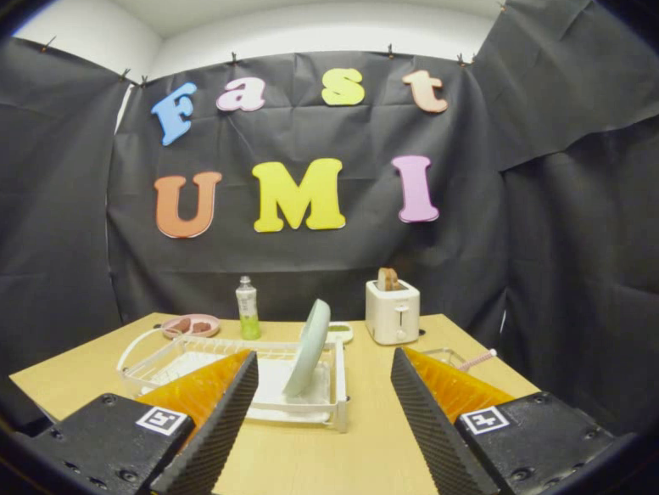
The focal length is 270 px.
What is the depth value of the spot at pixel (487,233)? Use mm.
995 millimeters, roughly.
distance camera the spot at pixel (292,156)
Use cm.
101.8 centimeters from the camera.
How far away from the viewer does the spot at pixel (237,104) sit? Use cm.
The spot at pixel (237,104) sits about 100.1 centimeters away.
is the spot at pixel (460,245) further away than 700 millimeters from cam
yes
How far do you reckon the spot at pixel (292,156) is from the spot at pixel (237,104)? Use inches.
Just about 16.2 inches.
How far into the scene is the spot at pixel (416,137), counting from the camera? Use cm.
Estimated at 102.8 centimeters.
